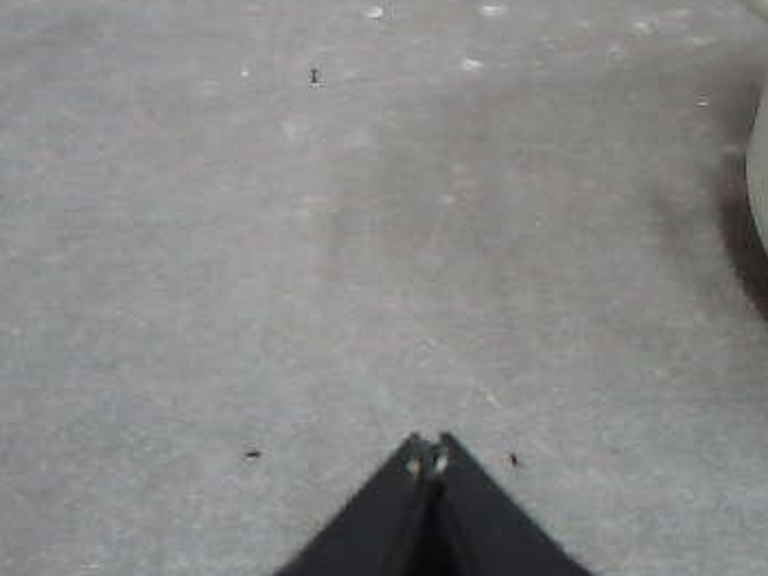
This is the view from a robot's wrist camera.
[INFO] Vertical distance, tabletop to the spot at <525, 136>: 0.0 cm
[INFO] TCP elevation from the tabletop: 10.6 cm
